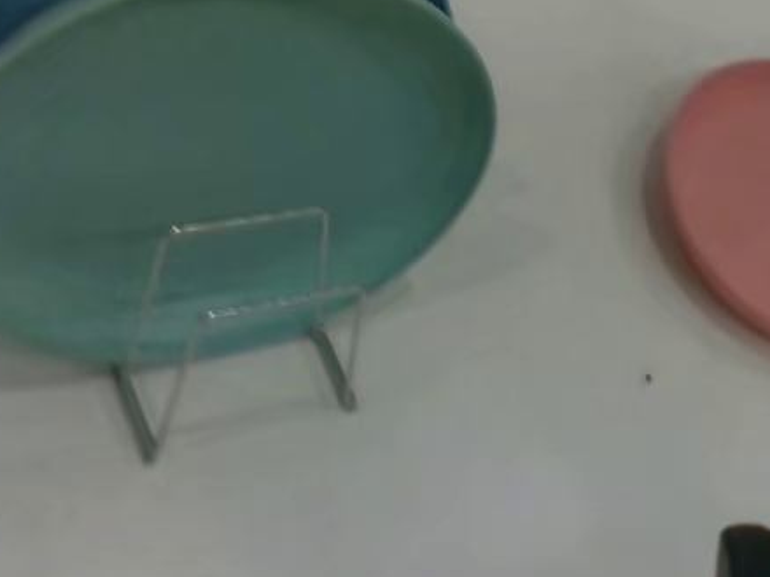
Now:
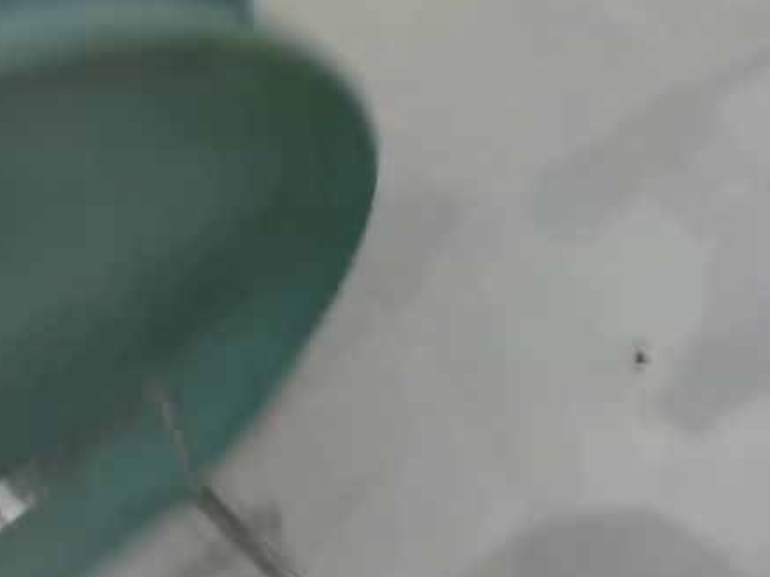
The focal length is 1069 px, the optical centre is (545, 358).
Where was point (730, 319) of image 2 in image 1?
[728, 375]
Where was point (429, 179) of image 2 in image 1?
[546, 210]
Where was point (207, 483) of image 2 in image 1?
[324, 329]
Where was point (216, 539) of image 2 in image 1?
[317, 365]
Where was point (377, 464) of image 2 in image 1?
[437, 364]
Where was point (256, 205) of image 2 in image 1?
[419, 134]
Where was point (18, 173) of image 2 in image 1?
[302, 42]
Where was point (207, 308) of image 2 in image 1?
[368, 198]
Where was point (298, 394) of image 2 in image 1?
[404, 303]
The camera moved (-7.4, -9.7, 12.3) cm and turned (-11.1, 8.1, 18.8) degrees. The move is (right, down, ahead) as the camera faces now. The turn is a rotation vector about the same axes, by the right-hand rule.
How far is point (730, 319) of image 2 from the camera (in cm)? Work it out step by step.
Match in image 1: (728, 375)
Lens distortion: small
With the camera's turn undone = (728, 375) rotated by (11.1, -8.1, -18.8) degrees = (541, 134)
Parallax in x = 541 - 730 = -189 px
Pixels from centre = 541 - 545 = -4 px
Depth = (focal length × move right - pixels from centre × move ahead) / parallax = (1069 × (-7.4) - (-4) × 12.3) / (-189) = (-7910.6 - (-49.2)) / (-189) = -7861.4 / (-189) = 41.6 cm
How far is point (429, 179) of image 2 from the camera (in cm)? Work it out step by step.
Match in image 1: (546, 210)
Lens distortion: small
With the camera's turn undone = (546, 210) rotated by (11.1, -8.1, -18.8) degrees = (306, 24)
Parallax in y = 24 - 179 = -155 px
Pixels from centre = 24 - 358 = -334 px
Depth = (focal length × move down - pixels from centre × move ahead) / parallax = (1069 × (-9.7) - (-334) × 12.3) / (-155) = (-10369.3 - (-4108.2)) / (-155) = -6261.1 / (-155) = 40.4 cm
